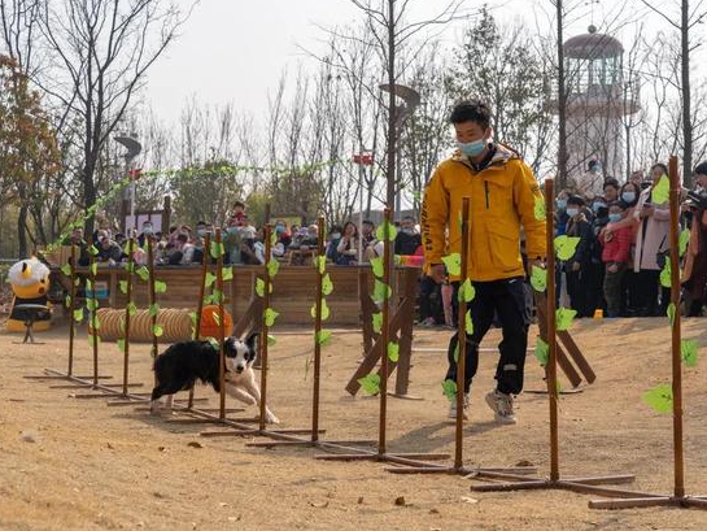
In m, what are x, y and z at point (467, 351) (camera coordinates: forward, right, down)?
(8.99, 0.77, 0.58)

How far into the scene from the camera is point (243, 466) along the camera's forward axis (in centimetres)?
700

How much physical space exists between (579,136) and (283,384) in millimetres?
17773

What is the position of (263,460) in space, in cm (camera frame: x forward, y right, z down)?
(743, -50, 108)

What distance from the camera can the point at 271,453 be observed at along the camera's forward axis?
25.7 ft

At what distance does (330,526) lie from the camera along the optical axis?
519 cm

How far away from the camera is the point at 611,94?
2914cm

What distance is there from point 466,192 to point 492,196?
0.17 m

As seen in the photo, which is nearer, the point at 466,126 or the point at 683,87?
the point at 466,126

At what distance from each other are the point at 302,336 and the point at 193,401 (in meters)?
8.41

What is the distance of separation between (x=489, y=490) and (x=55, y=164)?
31485mm

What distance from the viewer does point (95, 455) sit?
21.0 feet

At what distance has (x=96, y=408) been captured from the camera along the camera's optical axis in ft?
34.8

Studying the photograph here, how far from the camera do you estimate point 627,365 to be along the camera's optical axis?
1274 centimetres

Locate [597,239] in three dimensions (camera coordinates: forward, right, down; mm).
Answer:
(16582, 3039, -323)

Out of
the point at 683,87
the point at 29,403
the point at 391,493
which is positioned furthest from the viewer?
the point at 683,87

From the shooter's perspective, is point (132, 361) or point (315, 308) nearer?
point (315, 308)

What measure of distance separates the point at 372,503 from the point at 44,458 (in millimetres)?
1452

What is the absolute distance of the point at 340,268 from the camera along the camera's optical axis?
2225 centimetres

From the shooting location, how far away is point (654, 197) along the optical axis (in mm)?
6185

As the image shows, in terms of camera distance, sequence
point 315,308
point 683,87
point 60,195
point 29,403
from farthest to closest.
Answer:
point 60,195 > point 683,87 > point 29,403 > point 315,308

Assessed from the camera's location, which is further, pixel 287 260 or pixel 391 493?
pixel 287 260

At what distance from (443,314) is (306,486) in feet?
46.1
